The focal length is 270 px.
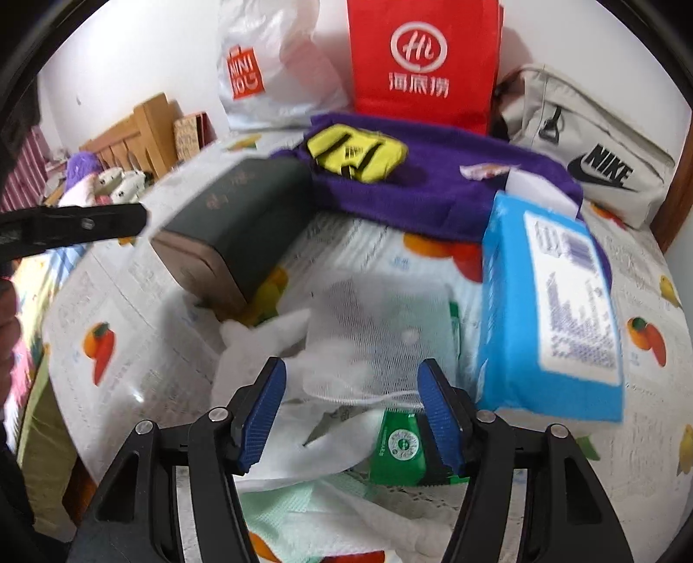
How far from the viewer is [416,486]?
0.112 meters

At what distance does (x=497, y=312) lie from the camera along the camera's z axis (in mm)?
128

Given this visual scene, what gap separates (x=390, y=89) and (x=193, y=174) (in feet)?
1.119

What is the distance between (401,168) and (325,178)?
118 mm

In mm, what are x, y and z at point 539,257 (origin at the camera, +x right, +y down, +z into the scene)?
(110, -22, 128)

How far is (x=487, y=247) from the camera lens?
18.7 centimetres

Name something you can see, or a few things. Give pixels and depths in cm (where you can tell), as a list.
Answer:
- white mesh cloth [377, 334]
- green packet [401, 446]: 11.3 cm
- blue tissue pack [550, 303]: 11.0 cm

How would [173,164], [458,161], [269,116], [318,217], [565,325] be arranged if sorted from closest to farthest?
[565,325], [318,217], [458,161], [269,116], [173,164]

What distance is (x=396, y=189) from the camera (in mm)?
203

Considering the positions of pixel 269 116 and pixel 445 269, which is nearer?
pixel 445 269

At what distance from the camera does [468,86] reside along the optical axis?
10.68 inches

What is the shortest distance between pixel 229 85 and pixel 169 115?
533 millimetres

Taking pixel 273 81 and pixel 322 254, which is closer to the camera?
pixel 322 254

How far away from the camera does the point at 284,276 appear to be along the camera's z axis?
204 mm

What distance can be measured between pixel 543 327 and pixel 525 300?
0.055ft

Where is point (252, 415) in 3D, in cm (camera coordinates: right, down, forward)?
(-3.1, 3.8, 7.3)

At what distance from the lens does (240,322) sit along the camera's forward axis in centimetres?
17.9

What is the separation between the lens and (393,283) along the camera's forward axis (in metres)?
0.193
